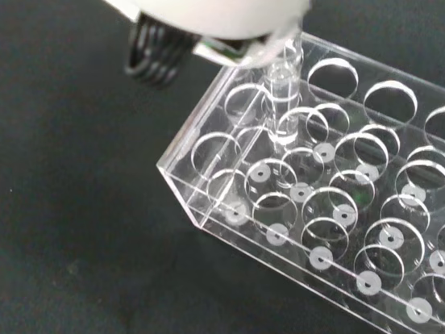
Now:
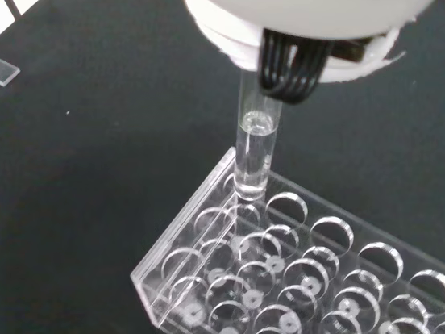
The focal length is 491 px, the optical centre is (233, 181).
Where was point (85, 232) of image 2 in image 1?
[114, 136]
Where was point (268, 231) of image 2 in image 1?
[314, 115]
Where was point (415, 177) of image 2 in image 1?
out of view
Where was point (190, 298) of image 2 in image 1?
[232, 196]
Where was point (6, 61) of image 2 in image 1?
out of view
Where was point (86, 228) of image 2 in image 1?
[114, 132]
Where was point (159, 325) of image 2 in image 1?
[201, 226]
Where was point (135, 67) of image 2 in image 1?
out of view
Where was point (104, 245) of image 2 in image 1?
[135, 148]
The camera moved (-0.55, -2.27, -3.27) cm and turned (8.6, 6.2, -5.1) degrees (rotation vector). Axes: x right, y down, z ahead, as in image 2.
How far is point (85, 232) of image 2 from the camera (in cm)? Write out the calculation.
Match in image 1: (114, 136)
Lens distortion: small
Corrected for the turn = (114, 136) rotated by (-8.6, -6.2, 5.1) degrees = (58, 196)
Shift in y = 196 − 232 = -36 px
Pixels from centre = 196 − 181 = 15 px
Depth = (focal length × move down − pixels from centre × move ahead) ÷ shift = (491 × (-2.27) − 15 × (-3.27)) ÷ (-36) = (-1114.57 − (-49.05)) ÷ (-36) = -1065.52 ÷ (-36) = 29.6 cm
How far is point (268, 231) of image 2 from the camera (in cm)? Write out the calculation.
Match in image 1: (314, 115)
Lens distortion: small
Corrected for the turn = (314, 115) rotated by (-8.6, -6.2, 5.1) degrees = (262, 194)
Shift in y = 194 − 231 = -37 px
Pixels from centre = 194 − 181 = 13 px
Depth = (focal length × move down − pixels from centre × move ahead) ÷ shift = (491 × (-2.27) − 13 × (-3.27)) ÷ (-37) = (-1114.57 − (-42.51)) ÷ (-37) = -1072.06 ÷ (-37) = 29.0 cm
